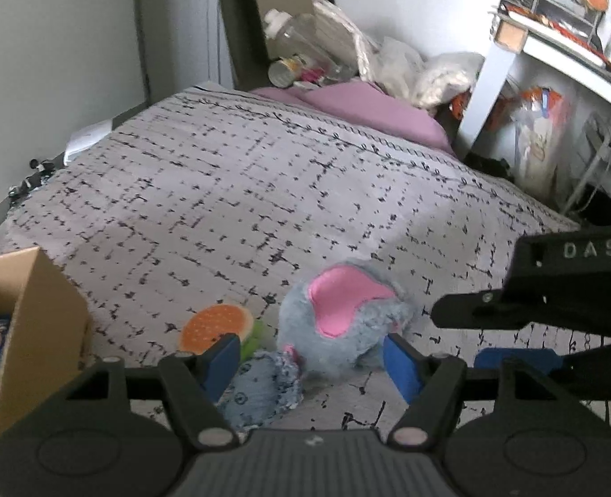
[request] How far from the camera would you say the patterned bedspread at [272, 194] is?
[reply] ~36.6 centimeters
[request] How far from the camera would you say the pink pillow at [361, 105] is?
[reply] ~52.9 centimeters
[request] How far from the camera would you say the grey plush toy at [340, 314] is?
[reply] ~19.0 centimeters
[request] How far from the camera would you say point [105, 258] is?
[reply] ~30.1 centimeters
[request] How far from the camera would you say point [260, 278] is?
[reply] ~29.4 centimeters
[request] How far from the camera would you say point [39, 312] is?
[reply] ~17.0 centimeters
